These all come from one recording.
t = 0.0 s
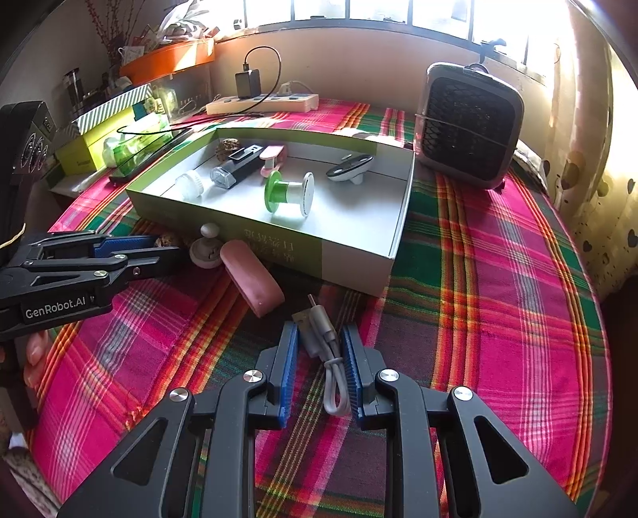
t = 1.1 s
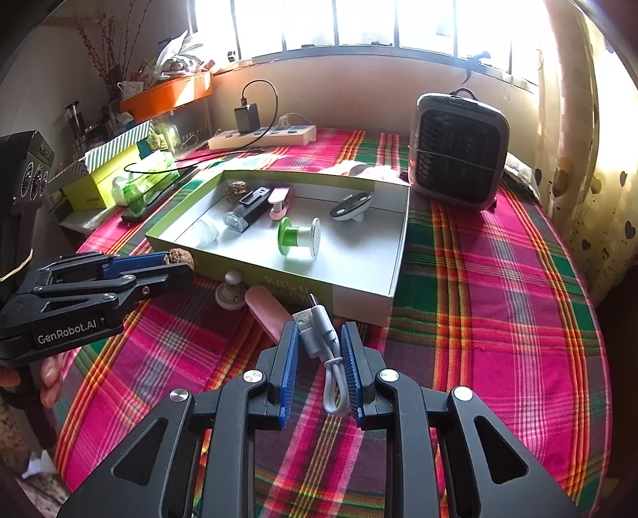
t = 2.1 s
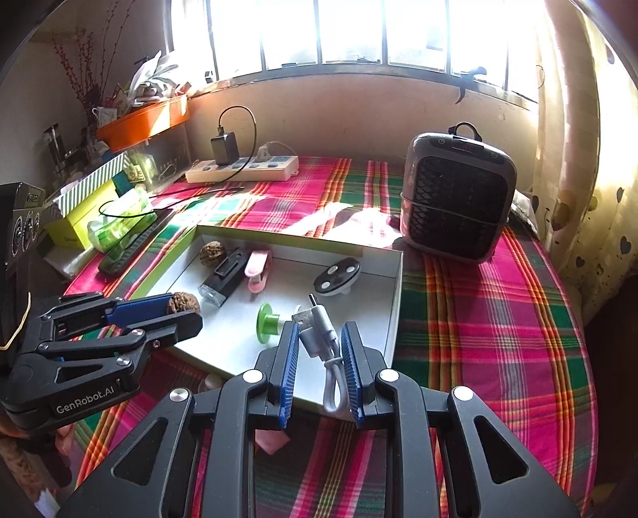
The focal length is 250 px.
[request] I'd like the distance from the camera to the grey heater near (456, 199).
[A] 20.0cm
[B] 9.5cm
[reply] [A]
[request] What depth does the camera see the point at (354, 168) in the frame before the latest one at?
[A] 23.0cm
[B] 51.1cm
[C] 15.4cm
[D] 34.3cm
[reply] [D]
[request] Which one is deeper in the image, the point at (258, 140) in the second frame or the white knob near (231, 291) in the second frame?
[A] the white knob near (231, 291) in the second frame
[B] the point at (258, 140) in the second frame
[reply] [B]
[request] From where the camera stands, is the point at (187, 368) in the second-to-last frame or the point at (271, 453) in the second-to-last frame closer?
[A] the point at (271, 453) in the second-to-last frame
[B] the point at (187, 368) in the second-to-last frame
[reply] [A]
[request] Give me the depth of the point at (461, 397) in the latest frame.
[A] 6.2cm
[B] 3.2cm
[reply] [A]
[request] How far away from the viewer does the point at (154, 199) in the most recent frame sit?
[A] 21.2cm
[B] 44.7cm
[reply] [B]
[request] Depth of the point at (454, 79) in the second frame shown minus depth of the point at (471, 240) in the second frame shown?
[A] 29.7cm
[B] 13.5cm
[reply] [B]
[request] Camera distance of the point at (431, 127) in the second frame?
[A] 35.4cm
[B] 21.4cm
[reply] [B]
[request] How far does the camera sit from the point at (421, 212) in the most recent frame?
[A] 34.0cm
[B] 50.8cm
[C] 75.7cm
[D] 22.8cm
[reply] [D]
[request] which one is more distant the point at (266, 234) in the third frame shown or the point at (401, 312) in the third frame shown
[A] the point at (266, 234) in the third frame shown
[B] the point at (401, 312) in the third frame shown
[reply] [A]
